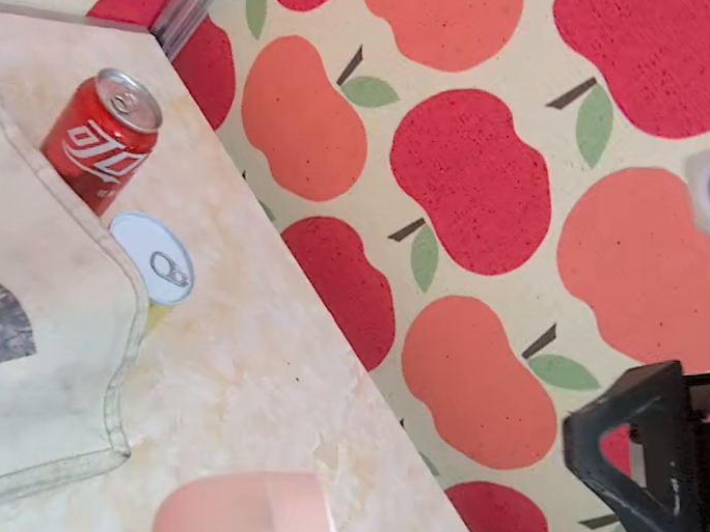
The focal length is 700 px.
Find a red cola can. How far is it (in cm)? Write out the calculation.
Position in the image: (102, 138)
Edge pixels: (65, 181), (142, 85)
Size in the image = sqrt((142 - 65)**2 + (181 - 85)**2) = 123 px
True size ~ 8.4 cm
Depth = focal length * true size / size in the image = 700 * 8.4 / 123 = 47.8 cm
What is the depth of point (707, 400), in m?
0.235
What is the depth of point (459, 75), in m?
0.713
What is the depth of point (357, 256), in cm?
80.8
